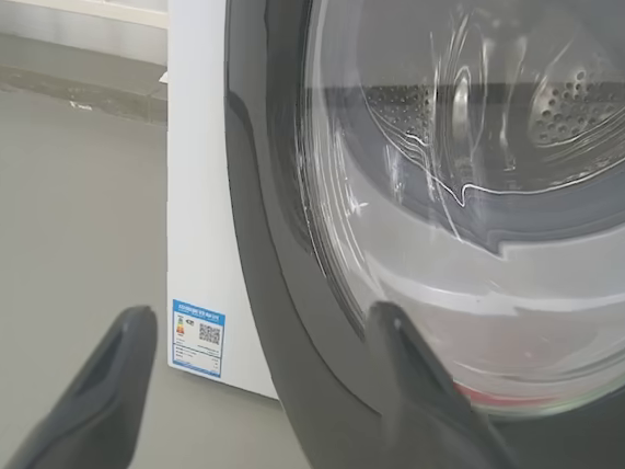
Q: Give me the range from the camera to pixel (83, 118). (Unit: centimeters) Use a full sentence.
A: Looking through the camera, pixel (83, 118) is about 142.5cm away.
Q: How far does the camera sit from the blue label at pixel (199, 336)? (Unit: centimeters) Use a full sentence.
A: Looking through the camera, the blue label at pixel (199, 336) is about 66.5cm away.
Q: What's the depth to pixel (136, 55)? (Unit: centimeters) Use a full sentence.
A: Pixel (136, 55) sits 146.4cm from the camera.
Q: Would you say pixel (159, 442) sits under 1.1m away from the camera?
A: Yep.
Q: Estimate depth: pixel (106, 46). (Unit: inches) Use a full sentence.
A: The estimated depth of pixel (106, 46) from the camera is 57.8in.
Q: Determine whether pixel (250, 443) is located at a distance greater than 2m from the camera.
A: Nope.
